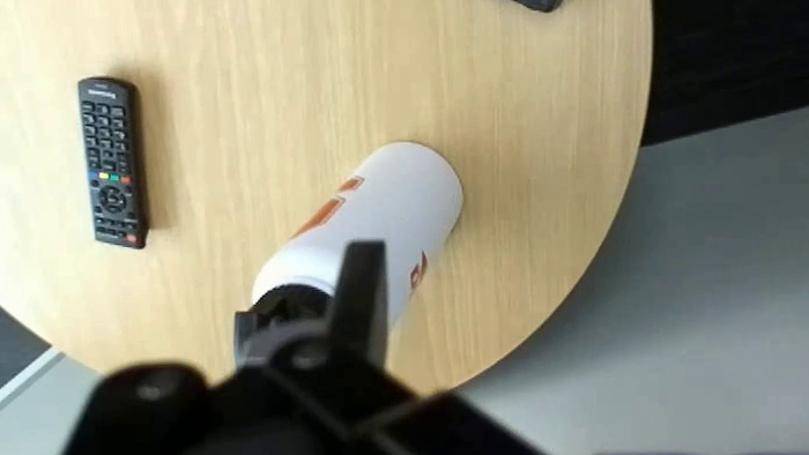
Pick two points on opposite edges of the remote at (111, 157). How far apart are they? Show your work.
Physical size ≈ 15.8 cm
Opposite edges: (105, 77), (119, 247)
Size in the image = √((119 - 105)² + (247 - 77)²) = 171 px
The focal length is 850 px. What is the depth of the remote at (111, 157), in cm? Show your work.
Distance from the camera = focal length · physical size / size in the image = 850 · 15.8 / 171 = 78.5 cm
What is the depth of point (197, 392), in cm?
10.7
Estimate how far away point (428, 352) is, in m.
0.775
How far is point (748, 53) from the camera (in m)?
1.343
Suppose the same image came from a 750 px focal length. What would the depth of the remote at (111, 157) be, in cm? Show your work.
Distance from the camera = focal length · physical size / size in the image = 750 · 15.8 / 171 = 69.3 cm
